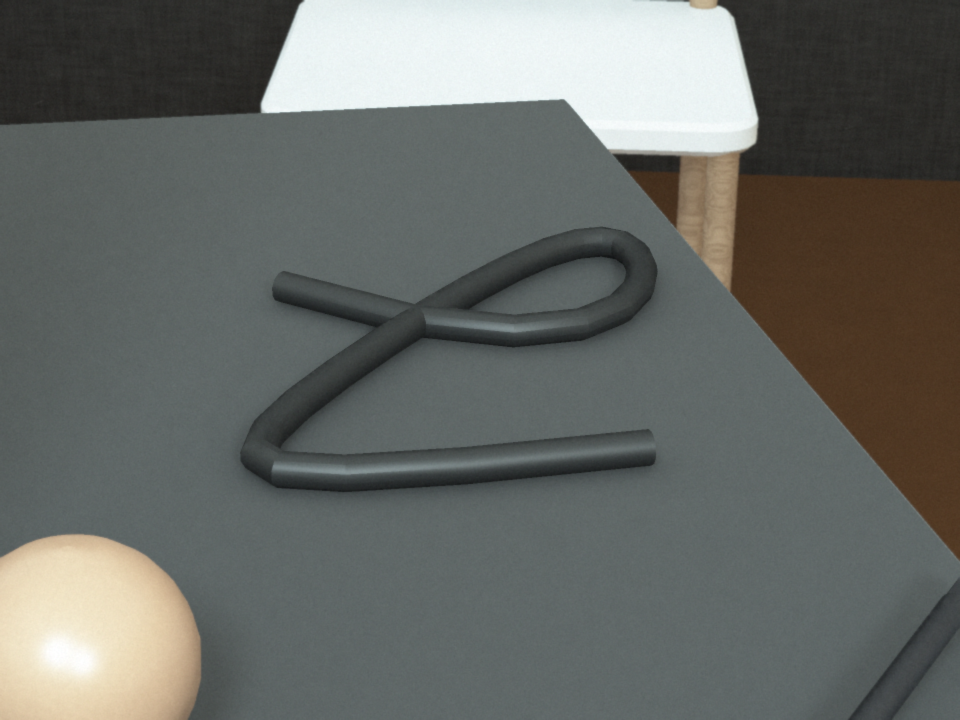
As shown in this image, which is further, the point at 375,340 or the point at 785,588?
the point at 375,340

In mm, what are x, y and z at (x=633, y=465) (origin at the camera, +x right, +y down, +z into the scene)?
(27, 19, 425)

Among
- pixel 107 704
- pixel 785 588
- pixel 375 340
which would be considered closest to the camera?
pixel 107 704

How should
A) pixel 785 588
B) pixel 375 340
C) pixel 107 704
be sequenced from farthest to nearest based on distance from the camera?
pixel 375 340, pixel 785 588, pixel 107 704

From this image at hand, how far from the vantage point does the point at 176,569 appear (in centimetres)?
38.9

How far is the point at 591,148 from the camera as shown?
0.591 meters

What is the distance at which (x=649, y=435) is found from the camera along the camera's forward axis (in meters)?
0.425

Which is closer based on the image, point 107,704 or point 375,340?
point 107,704

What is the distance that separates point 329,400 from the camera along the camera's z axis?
44.6cm

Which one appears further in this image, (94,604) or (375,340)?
(375,340)

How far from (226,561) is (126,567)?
72 mm

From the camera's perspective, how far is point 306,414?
43.7 centimetres

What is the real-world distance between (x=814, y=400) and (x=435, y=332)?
0.076 m

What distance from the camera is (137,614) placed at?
31.6 cm

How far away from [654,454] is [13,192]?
0.643 ft

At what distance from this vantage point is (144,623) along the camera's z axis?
0.316 m

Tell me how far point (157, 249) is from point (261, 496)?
0.122m

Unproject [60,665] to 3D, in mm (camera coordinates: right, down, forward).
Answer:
(-54, 39, 311)

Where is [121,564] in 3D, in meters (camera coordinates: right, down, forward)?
(-0.048, 0.027, 0.321)

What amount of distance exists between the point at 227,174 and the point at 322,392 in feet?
0.452

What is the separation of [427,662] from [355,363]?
0.334ft

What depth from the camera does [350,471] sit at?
1.352 feet

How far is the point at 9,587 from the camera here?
0.316m
